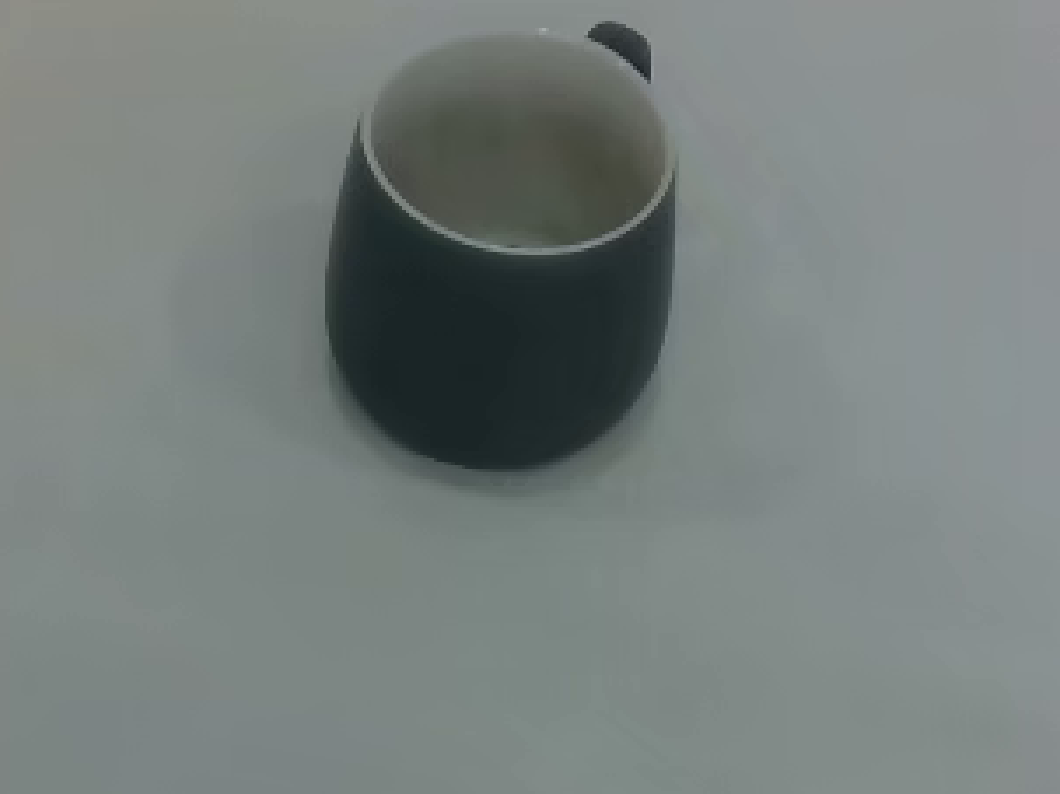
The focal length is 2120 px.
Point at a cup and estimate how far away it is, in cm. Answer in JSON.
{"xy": [502, 267], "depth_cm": 51.8}
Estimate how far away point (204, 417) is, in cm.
59.6
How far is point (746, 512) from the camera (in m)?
0.590
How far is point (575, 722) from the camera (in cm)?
55.1
